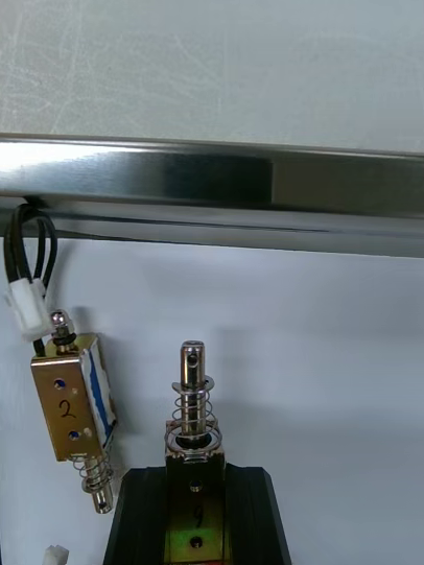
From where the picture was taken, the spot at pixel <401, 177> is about 7.6 cm away.
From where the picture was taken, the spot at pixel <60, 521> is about 13.0 cm away.
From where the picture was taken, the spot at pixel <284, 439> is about 12.3 cm away.
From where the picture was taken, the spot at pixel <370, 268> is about 11.1 cm away.
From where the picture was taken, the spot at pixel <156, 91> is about 10.1 cm away.
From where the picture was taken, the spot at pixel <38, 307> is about 6.1 cm away.
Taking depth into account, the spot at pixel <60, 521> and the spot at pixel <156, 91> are 13.3 cm apart.
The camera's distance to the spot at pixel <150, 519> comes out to 8.3 cm.
